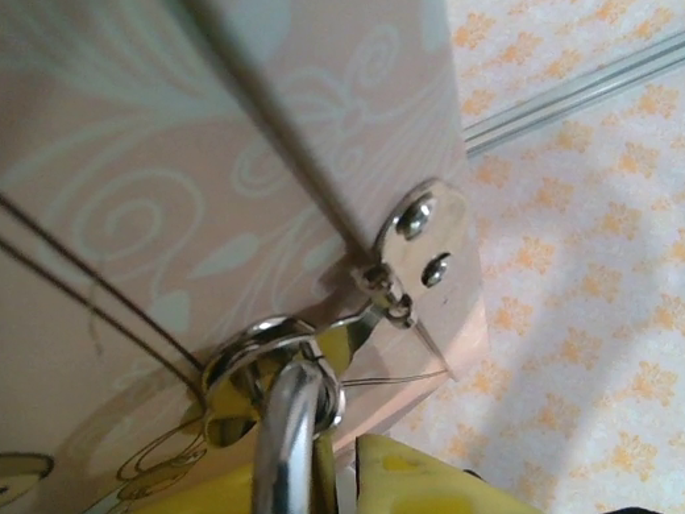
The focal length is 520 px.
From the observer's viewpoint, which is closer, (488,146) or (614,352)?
(614,352)

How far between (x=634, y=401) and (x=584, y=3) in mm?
487

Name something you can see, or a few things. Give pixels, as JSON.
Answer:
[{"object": "small padlock", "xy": [286, 475]}]

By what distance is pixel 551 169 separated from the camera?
0.762m

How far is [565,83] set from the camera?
0.760 metres

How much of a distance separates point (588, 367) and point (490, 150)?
341 millimetres

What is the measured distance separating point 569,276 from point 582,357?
111 millimetres

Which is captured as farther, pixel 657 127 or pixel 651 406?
pixel 657 127

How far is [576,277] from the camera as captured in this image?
70.9 cm

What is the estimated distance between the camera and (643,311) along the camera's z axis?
2.208 feet

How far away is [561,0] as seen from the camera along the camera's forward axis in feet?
2.018

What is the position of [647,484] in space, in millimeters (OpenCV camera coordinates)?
(365, 272, 615)

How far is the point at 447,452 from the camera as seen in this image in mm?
686

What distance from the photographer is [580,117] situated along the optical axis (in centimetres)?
77.1

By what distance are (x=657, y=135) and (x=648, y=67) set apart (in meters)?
0.098

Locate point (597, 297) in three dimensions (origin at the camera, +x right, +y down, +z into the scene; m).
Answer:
(0.339, 0.054, 0.694)

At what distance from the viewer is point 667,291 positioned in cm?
67.3

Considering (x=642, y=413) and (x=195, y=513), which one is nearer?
(x=195, y=513)
